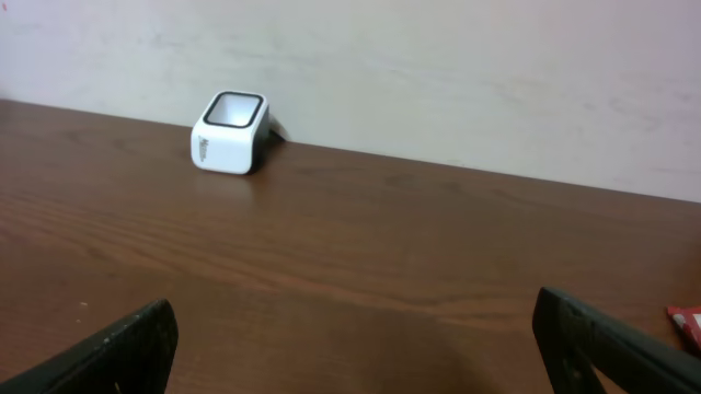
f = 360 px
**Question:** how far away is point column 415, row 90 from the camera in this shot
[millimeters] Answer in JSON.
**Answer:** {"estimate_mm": 565}

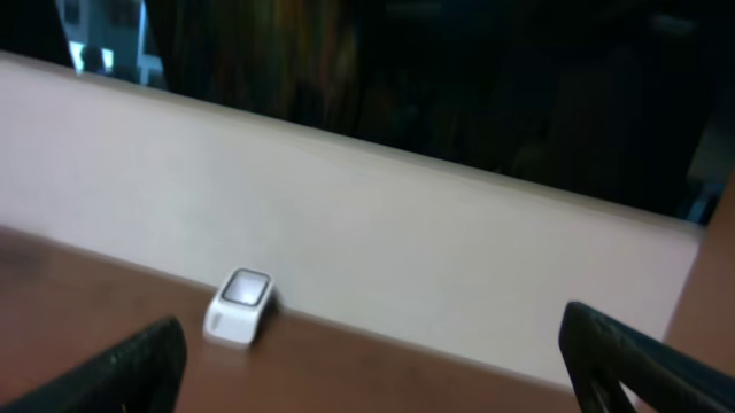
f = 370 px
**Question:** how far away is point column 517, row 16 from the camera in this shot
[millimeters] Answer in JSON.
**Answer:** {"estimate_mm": 648}

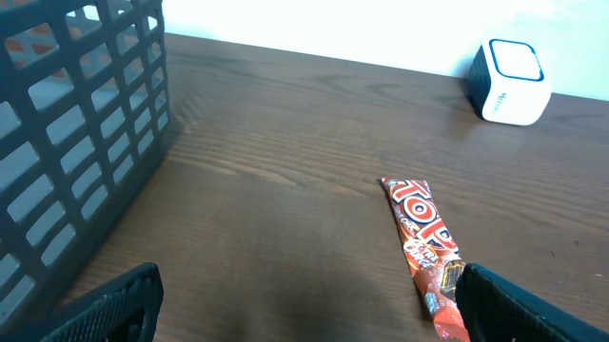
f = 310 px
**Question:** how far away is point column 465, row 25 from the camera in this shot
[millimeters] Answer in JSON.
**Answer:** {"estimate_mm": 529}

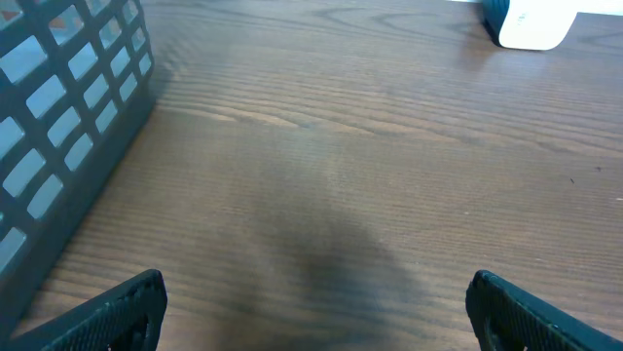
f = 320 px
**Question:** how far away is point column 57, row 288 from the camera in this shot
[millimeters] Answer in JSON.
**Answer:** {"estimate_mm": 199}

